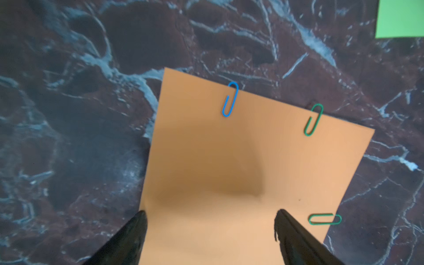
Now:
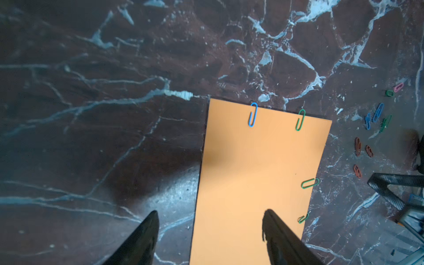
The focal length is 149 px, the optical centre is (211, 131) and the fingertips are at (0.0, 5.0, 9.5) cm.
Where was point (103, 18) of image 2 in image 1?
[393, 96]
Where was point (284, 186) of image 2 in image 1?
out of view
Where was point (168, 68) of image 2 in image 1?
[412, 142]
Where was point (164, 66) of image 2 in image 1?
[410, 139]
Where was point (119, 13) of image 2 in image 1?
[404, 95]
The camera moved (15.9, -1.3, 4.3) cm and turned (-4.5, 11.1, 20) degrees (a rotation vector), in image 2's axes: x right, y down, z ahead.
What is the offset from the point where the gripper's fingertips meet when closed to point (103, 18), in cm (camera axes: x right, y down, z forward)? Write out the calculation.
Match in image 1: (393, 96)
Lens distortion: small
Corrected for the turn = (393, 96) rotated by (4.5, -11.1, -20) degrees = (319, 43)
Shift in x = 319 − 103 = 216 px
Pixels from centre = 319 − 211 = 108 px
Depth = (focal length × move right − pixels from centre × move ahead) / shift = (149 × 15.9 − 108 × 4.3) / 216 = (2369.1 − 464.4) / 216 = 1904.7 / 216 = 8.8 cm
Right of the camera ≈ -6.5 cm
Down from the camera ≈ -6.3 cm
Offset = (right, down, depth) − fingertips = (-6.5, -6.3, 8.8) − (0.0, 5.0, 9.5) = (-6.5, -11.3, -0.7) cm
Between the fingers? no
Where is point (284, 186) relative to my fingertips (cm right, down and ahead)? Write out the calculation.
Match in image 1: out of view, so can't triangulate
Depth by eye ≈ 16.6 cm
Right of the camera ≈ 8.1 cm
Down from the camera ≈ 5.7 cm
Offset = (right, down, depth) − fingertips = (8.1, 5.7, 16.6) − (0.0, 5.0, 9.5) = (8.1, 0.7, 7.1) cm
Between the fingers? no
